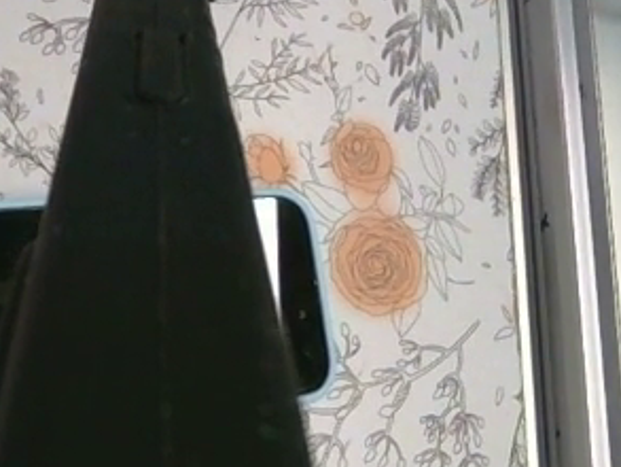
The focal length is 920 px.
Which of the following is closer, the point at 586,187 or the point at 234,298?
the point at 234,298

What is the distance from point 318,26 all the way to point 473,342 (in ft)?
0.438

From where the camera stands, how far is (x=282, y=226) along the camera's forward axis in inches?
12.83

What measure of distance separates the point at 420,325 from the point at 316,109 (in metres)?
0.089

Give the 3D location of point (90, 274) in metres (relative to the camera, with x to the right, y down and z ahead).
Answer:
(-0.014, 0.003, 0.056)

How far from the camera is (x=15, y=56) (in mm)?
304

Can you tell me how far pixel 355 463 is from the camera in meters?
0.331

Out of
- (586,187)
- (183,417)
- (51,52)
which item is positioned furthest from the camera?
(586,187)

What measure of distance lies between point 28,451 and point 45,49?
0.286m

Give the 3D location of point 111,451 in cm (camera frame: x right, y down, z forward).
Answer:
(-1.0, 1.1, 4.6)

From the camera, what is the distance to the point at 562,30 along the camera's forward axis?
0.414 metres

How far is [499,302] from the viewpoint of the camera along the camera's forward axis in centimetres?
37.3

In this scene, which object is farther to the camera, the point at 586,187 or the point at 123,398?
the point at 586,187

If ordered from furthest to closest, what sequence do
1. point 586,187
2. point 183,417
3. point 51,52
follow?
point 586,187, point 51,52, point 183,417

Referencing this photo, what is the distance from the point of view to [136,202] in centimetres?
6.3

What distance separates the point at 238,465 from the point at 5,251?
249 millimetres

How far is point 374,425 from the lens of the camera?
0.338 meters

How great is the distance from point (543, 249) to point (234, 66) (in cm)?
14.5

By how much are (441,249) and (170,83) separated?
0.294 m

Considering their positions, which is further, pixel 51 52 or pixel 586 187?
pixel 586 187

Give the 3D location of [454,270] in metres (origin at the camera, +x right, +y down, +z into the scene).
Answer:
(0.052, 0.014, 0.367)

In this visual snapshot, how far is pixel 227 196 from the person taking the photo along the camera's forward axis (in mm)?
67

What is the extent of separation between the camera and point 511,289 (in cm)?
37.8
